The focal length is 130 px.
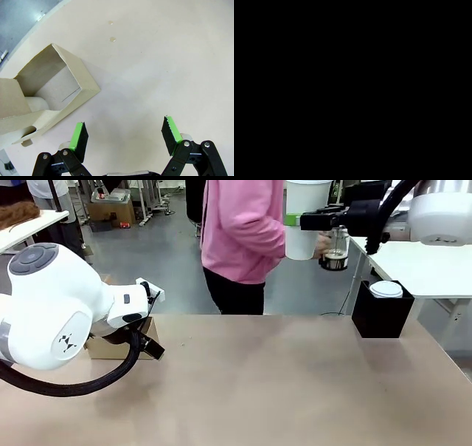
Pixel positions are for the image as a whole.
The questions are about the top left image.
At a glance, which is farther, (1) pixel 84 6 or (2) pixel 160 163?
(1) pixel 84 6

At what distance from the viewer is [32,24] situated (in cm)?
129.2

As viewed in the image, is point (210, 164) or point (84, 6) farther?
point (84, 6)

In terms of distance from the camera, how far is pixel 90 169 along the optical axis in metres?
0.245

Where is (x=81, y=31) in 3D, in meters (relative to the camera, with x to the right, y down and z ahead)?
(-0.078, -0.128, 0.264)

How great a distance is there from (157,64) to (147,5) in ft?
0.453

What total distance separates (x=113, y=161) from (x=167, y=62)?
0.723 feet

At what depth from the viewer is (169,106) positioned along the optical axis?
0.230m

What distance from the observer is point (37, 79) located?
22.8cm

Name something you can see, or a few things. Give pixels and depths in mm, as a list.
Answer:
- carrier (62,92): 262 mm

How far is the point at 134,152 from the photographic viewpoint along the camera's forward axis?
23.5 centimetres

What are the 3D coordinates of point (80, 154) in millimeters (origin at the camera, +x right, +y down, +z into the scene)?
(-32, 58, 105)

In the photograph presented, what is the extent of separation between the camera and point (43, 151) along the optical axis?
0.864ft

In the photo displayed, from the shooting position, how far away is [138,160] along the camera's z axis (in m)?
0.232

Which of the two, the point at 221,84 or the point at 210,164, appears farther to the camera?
the point at 221,84

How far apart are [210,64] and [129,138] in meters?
0.221

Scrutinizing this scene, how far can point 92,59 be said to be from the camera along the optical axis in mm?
256

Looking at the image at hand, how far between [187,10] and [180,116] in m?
0.233
